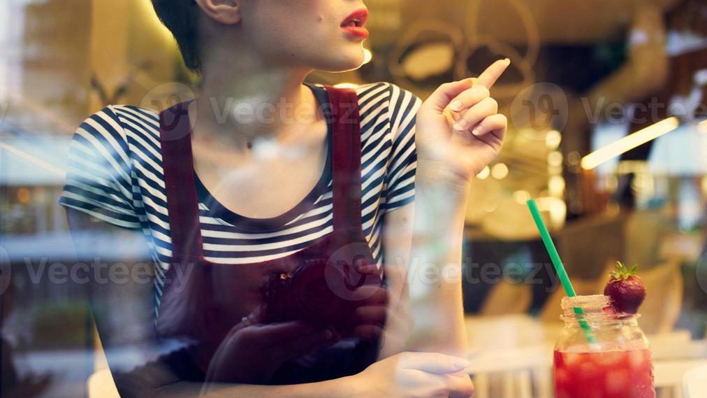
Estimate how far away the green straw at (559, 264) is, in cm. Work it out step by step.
Endpoints: (529, 198), (592, 343)
Actual span: about 18.7 cm
Apparent span = sqrt((592 - 529)^2 + (343 - 198)^2) = 158 px
Focal length: about 790 px
Depth = focal length * actual span / apparent span = 790 * 18.7 / 158 = 93.5 cm
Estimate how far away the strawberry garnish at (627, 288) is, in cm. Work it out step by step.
Endpoints: (622, 262), (622, 313)
Actual span: about 5.4 cm
Apparent span = 313 - 262 = 51 px
Depth = focal length * actual span / apparent span = 790 * 5.4 / 51 = 83.6 cm
